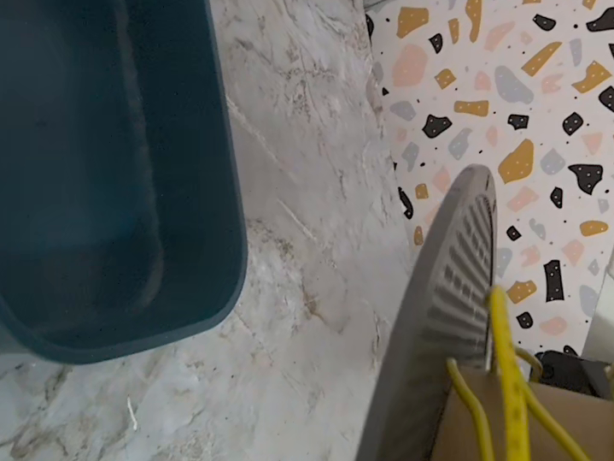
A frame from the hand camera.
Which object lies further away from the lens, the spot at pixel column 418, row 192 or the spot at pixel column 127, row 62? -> Comparing the spot at pixel column 127, row 62 and the spot at pixel column 418, row 192, the more distant object is the spot at pixel column 418, row 192.
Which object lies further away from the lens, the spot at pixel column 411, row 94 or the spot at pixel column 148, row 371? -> Comparing the spot at pixel column 148, row 371 and the spot at pixel column 411, row 94, the more distant object is the spot at pixel column 411, row 94.
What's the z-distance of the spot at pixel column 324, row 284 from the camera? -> The distance between the camera and the spot at pixel column 324, row 284 comes out to 56.5 centimetres.
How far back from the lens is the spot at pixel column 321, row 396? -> The spot at pixel column 321, row 396 lies at roughly 52.9 centimetres from the camera.
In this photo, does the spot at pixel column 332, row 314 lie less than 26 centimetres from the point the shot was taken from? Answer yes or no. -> No
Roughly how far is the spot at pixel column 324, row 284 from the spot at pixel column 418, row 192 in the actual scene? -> The 3D distance between the spot at pixel column 324, row 284 and the spot at pixel column 418, row 192 comes to 32.8 centimetres.
